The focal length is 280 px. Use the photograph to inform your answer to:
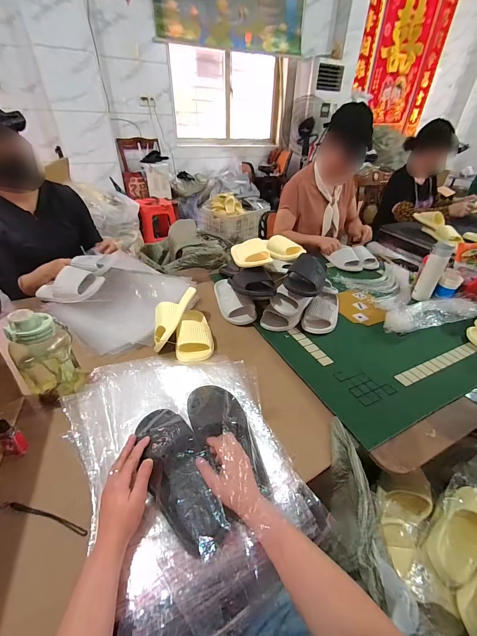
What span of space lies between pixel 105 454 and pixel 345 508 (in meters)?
0.49

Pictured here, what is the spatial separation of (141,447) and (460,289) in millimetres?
1218

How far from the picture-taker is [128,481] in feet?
1.45

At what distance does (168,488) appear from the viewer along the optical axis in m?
0.44

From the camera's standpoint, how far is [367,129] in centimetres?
123.4

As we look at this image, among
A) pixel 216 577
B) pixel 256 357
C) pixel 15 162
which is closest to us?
pixel 216 577

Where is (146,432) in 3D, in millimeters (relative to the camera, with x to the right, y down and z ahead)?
(-172, 216, 518)

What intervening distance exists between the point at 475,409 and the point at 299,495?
52.2cm

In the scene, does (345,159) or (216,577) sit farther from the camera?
(345,159)

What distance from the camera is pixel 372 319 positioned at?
94.7 centimetres

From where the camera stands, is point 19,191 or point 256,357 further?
point 19,191

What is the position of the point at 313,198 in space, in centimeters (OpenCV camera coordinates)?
(37.2, -58.5, 140.3)

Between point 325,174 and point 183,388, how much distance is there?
128.5 cm

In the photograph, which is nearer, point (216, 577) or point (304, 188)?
point (216, 577)

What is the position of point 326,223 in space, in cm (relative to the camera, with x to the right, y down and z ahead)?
(45.5, -48.3, 145.1)

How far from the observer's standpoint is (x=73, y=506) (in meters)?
0.48

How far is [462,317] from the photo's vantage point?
0.97 m

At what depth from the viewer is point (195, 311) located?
36.01 inches

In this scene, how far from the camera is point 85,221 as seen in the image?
1.16 m

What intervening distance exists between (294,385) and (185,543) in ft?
1.31

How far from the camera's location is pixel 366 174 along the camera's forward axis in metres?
2.13

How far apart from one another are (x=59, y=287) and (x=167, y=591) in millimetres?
850

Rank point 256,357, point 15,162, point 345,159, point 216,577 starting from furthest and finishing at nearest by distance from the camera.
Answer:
point 345,159 > point 15,162 > point 256,357 > point 216,577
